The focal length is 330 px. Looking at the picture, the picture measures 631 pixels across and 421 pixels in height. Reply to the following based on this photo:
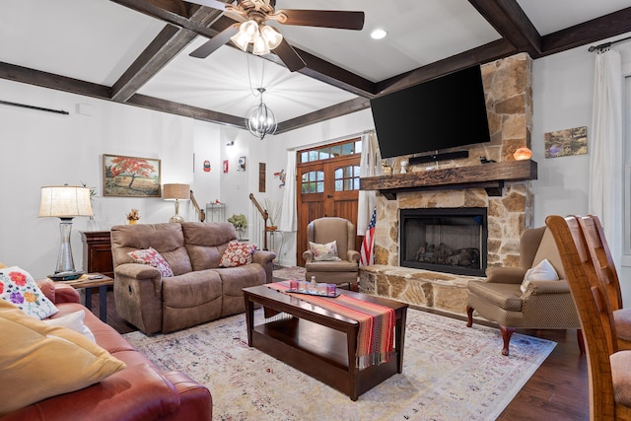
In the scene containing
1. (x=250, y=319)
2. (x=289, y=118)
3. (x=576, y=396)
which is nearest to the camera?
(x=576, y=396)

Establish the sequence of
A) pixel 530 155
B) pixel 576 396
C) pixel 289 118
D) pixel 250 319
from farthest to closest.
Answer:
pixel 289 118, pixel 530 155, pixel 250 319, pixel 576 396

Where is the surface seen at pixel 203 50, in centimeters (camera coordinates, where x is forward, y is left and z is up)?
(257, 86, 123)

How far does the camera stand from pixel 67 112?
4.72 m

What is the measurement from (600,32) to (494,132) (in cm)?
122

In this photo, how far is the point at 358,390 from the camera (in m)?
1.96

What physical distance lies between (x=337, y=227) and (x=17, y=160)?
14.2 feet

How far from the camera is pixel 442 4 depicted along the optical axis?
9.64 feet

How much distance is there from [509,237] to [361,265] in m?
1.92

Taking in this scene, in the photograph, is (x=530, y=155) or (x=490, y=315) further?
(x=530, y=155)

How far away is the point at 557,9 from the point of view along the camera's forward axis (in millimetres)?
3029

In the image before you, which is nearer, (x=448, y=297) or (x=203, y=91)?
(x=448, y=297)

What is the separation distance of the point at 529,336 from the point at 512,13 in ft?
9.19

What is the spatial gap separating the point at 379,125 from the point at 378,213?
4.11 feet

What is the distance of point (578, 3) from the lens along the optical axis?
2947mm

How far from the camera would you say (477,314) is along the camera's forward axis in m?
3.22

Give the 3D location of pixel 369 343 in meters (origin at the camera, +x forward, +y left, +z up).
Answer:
(1.97, -0.32, -0.79)

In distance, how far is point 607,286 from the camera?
1.36 m

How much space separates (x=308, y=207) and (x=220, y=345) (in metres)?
3.93

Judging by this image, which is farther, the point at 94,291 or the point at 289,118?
the point at 289,118

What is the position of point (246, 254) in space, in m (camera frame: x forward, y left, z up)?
(3.87, 0.80, -0.52)

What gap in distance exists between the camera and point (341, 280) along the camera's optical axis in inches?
169

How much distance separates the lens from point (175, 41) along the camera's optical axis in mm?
3309
